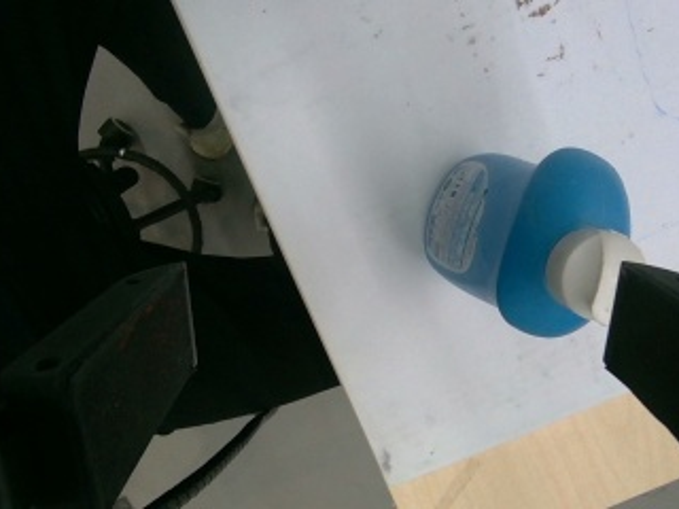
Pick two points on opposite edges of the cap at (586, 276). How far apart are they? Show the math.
Actual span ≈ 3.1 cm
Endpoints: (569, 307), (612, 231)
Apparent span = √((612 − 569)² + (307 − 231)²) = 87 px
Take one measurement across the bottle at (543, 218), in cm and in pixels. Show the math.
Actual span ≈ 7.8 cm
Endpoints: (496, 304), (582, 148)
Apparent span = √((582 − 496)² + (304 − 148)²) = 178 px
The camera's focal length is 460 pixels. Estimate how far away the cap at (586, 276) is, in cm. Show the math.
Distance from the camera = focal length × actual span ÷ apparent span = 460 × 3.1 ÷ 87 = 16.4 cm
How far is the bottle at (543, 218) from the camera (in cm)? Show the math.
Distance from the camera = focal length × actual span ÷ apparent span = 460 × 7.8 ÷ 178 = 20.2 cm
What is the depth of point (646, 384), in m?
0.088
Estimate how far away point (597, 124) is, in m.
0.347
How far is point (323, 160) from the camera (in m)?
0.339
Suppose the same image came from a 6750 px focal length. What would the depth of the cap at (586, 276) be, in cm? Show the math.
Distance from the camera = focal length × actual span ÷ apparent span = 6750 × 3.1 ÷ 87 = 240.5 cm
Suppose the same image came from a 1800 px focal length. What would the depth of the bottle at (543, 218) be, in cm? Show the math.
Distance from the camera = focal length × actual span ÷ apparent span = 1800 × 7.8 ÷ 178 = 78.9 cm
